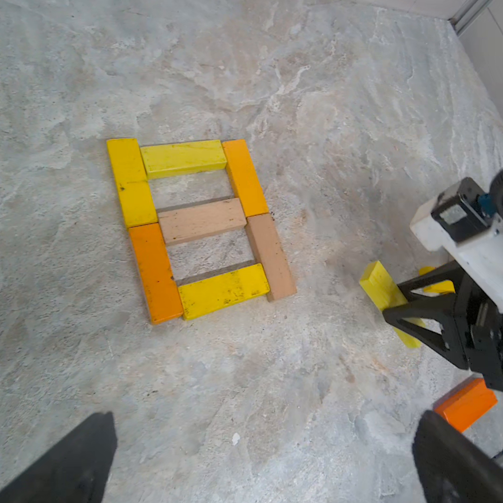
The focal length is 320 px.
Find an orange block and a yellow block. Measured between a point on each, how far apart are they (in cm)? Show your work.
Orange block: pixel (470, 402), depth ≈ 36.6 cm
Yellow block: pixel (222, 291), depth ≈ 30.4 cm
Difference in the image plane ≈ 31.0 cm
Depth difference = 36.6 − 30.4 = 6.2 cm
Distance = √(difference in the image plane² + depth difference²) = √(31.0² + 6.2²) = 31.6 cm
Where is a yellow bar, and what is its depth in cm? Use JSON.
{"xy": [376, 281], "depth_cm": 33.3}
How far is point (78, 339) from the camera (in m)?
0.26
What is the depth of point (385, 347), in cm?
36.4
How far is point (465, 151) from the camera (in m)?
0.56
